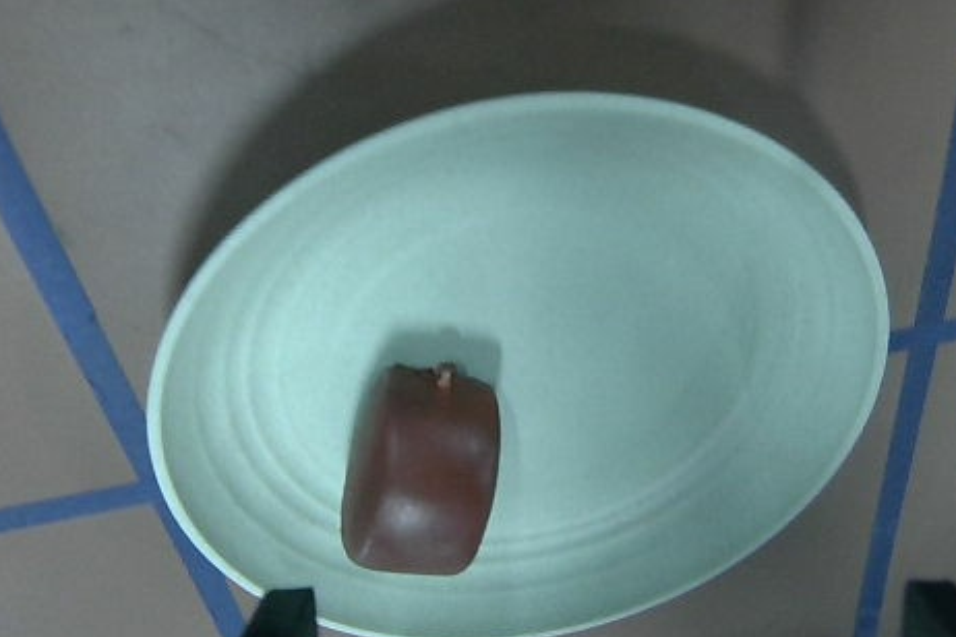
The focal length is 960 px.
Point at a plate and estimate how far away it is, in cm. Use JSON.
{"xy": [663, 292], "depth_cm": 27.2}
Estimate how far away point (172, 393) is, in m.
0.23
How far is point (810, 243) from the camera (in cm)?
25.3
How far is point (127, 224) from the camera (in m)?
0.24
